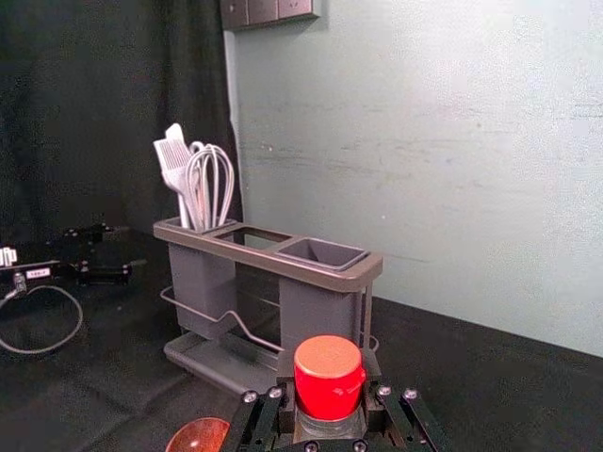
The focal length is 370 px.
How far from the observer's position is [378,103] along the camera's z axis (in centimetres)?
78.2

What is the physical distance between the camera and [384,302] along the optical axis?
0.546m

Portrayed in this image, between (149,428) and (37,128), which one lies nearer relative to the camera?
(149,428)

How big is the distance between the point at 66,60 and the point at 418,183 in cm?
76.6

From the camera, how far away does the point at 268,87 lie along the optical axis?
916 mm

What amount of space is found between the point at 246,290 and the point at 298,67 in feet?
1.786

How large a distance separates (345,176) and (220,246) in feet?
1.928

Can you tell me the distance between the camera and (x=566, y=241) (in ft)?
2.176

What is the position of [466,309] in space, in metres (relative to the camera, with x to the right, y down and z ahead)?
(0.358, 0.178, 0.797)

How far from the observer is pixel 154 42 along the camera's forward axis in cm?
84.5

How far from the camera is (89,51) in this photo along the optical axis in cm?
77.0

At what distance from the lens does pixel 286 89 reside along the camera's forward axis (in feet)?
2.921

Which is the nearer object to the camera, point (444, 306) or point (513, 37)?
point (513, 37)

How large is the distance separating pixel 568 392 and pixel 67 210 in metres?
0.919

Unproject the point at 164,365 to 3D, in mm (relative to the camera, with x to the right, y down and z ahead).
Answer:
(-154, 157, 416)

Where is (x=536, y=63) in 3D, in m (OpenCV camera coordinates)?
(0.397, -0.276, 0.619)

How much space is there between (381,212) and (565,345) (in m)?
0.442

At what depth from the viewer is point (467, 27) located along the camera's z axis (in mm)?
658

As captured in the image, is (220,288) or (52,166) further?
(52,166)

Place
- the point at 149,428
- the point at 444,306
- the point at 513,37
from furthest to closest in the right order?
the point at 444,306, the point at 513,37, the point at 149,428

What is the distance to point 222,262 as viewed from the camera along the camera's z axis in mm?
383

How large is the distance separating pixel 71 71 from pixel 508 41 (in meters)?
0.838

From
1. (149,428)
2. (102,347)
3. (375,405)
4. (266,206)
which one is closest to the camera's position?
(375,405)
